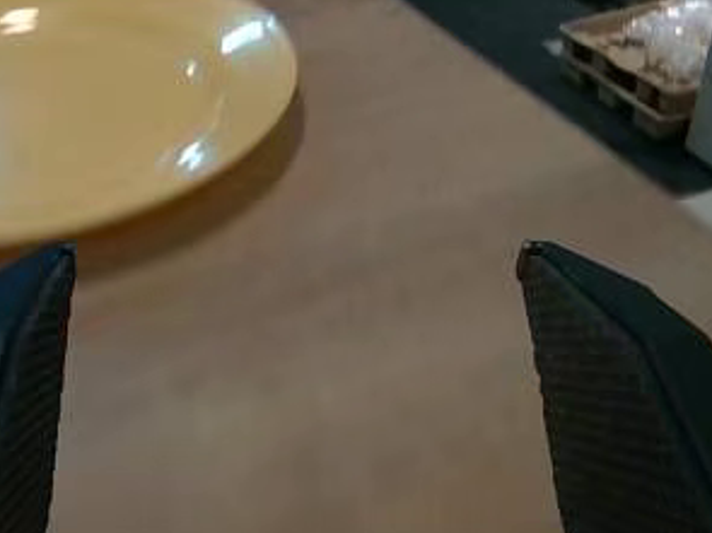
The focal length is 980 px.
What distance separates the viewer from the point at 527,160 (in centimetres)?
32.7

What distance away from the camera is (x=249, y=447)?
0.744 feet

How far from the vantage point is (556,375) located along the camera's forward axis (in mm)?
106

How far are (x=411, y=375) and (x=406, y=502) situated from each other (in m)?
0.04

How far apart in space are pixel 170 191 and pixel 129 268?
0.090 feet

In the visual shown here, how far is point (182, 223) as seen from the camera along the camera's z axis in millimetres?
290

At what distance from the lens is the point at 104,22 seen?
0.39 m

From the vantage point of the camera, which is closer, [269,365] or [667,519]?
[667,519]

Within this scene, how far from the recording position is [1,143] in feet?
1.03

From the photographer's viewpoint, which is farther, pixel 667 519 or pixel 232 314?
pixel 232 314

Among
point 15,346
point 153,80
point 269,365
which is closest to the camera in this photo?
point 15,346

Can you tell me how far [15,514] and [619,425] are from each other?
51 mm

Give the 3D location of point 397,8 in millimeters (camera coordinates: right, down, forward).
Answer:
(18, -111, 421)

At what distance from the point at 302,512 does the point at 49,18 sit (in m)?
0.26

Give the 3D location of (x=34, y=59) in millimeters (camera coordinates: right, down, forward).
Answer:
(-126, -81, 368)

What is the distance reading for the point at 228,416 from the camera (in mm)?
234

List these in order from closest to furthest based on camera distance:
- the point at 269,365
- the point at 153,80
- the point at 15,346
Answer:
the point at 15,346, the point at 269,365, the point at 153,80

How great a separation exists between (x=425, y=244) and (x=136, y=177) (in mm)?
89

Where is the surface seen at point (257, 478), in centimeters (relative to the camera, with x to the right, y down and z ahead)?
(-2.2, 4.6, 22.0)

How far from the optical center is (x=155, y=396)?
237 mm

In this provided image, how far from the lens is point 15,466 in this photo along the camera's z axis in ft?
0.26

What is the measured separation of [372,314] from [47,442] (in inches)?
7.04
